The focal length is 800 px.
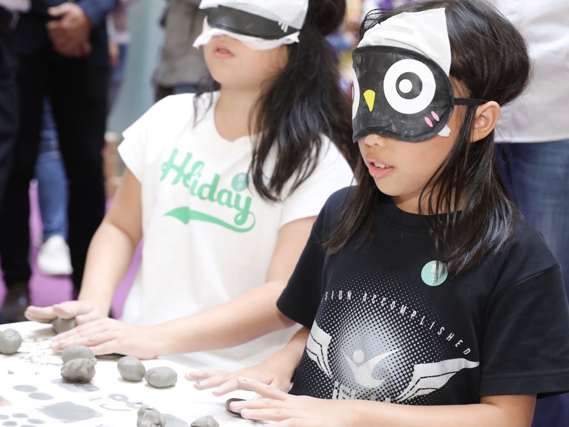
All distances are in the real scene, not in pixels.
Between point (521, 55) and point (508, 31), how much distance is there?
4 cm

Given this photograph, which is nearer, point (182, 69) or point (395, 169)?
point (395, 169)

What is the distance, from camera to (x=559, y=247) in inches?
72.0

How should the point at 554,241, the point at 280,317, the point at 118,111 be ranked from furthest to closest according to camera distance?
the point at 118,111
the point at 554,241
the point at 280,317

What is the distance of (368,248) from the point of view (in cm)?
130

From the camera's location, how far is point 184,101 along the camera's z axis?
1.87 meters

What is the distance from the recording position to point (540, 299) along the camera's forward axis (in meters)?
1.16

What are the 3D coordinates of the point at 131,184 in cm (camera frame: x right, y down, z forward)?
(-35, -7, 183)

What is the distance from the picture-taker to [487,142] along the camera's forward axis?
128 cm

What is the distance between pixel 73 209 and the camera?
3072mm

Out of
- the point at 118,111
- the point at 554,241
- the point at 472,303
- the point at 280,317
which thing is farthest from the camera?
the point at 118,111

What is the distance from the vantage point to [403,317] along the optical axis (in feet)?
3.98

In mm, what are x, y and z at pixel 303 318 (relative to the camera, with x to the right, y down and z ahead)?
(33, 186, 1422)

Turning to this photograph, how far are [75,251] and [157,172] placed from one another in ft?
4.63

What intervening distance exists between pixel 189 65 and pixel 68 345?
144cm

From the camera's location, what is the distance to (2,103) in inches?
107

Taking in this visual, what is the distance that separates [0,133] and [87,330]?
1.58 metres

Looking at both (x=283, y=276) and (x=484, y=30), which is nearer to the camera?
(x=484, y=30)

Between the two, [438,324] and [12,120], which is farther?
[12,120]

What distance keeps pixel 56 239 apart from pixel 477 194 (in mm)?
3156

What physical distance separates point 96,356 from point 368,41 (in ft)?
2.21

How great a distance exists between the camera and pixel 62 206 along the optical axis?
419 cm

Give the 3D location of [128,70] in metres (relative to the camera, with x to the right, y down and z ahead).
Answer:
(-1.21, -1.11, 6.20)
